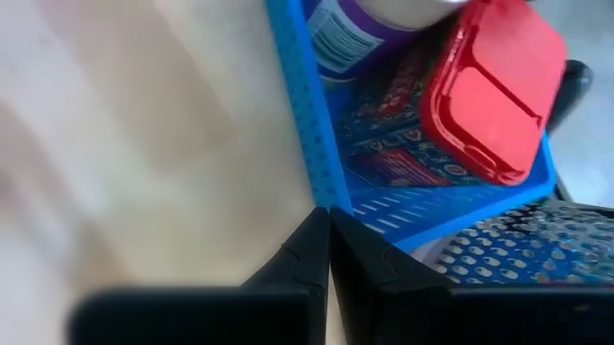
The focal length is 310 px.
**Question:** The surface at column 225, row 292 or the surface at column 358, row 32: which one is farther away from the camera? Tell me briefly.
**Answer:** The surface at column 358, row 32 lies farther out.

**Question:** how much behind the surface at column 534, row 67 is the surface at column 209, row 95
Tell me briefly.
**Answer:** Roughly 4.1 cm farther from the camera.

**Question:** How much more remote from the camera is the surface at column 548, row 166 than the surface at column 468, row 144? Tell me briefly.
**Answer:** 5.3 cm more distance.

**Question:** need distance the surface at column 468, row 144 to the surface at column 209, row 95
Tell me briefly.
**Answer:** It's about 11.5 cm.

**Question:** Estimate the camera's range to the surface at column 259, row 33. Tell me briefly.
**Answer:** Roughly 16.2 cm from the viewpoint.

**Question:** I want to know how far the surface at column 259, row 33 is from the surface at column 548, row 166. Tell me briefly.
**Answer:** 16.2 cm or so.

